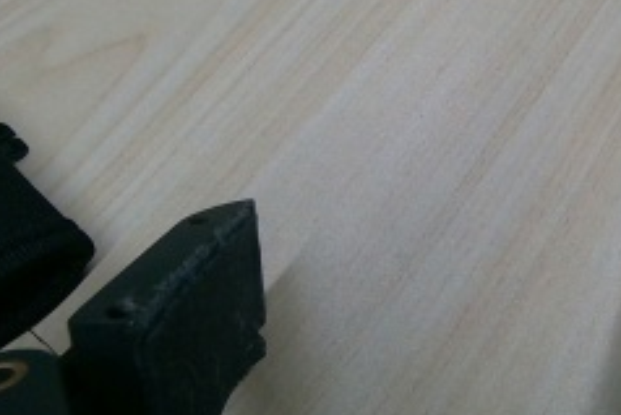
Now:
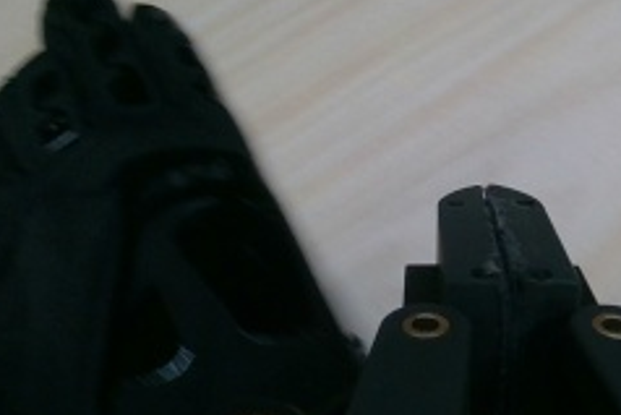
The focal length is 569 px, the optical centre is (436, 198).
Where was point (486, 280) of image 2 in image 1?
on the gripper
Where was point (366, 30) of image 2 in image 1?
out of view
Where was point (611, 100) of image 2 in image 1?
out of view
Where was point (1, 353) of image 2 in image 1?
out of view
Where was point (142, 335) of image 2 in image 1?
out of view
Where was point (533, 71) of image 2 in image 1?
out of view
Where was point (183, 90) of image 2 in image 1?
out of view
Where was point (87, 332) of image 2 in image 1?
out of view
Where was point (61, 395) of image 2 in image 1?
out of view
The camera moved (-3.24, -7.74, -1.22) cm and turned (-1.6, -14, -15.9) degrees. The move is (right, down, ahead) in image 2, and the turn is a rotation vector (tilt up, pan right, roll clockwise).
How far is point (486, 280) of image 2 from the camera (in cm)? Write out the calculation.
Match in image 1: it moves with the camera, so can't triangulate
Depth by eye ~ 8.1 cm
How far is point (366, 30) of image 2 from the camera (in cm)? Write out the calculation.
Match in image 1: out of view, so can't triangulate
Depth by eye ~ 20.3 cm
